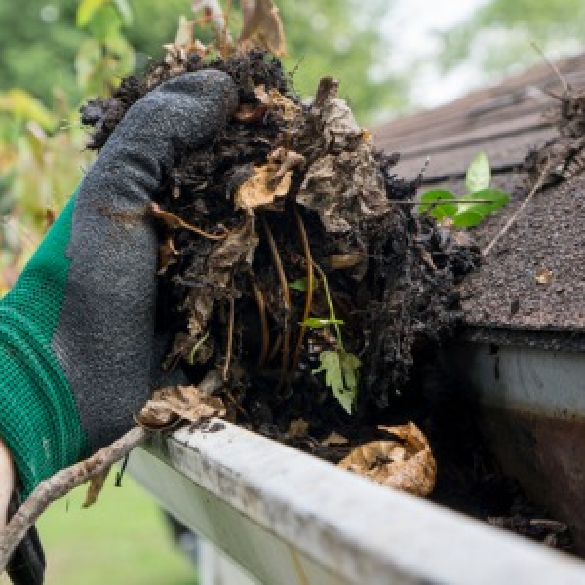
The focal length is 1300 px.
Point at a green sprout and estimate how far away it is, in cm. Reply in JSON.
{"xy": [338, 355], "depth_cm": 50.7}
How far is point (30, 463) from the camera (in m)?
0.49
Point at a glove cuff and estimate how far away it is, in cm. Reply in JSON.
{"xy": [18, 367], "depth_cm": 49.3}
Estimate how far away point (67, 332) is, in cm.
50.7
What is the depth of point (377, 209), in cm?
50.6
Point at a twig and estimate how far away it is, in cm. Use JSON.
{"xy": [309, 289], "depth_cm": 50.0}
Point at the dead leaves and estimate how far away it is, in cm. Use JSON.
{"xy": [342, 168], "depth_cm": 50.5}
